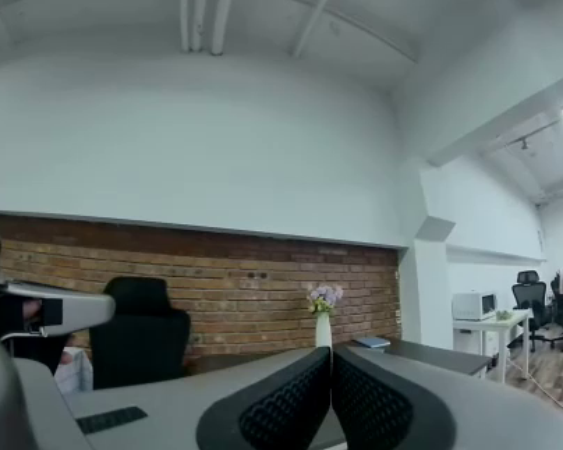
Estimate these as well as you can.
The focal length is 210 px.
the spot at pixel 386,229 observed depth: 138.2 cm
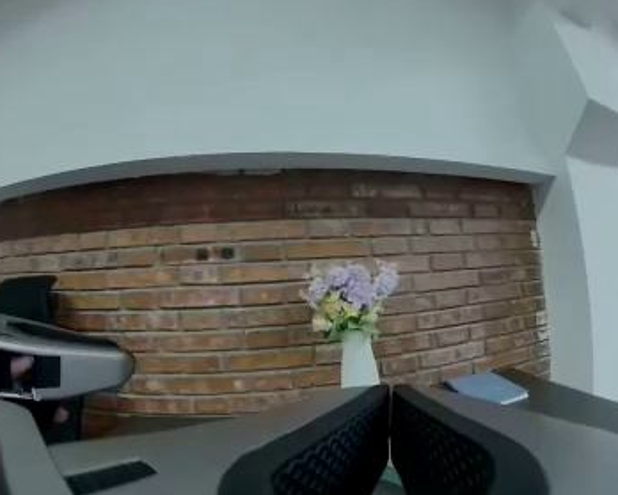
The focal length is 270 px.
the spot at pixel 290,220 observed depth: 77.5 cm
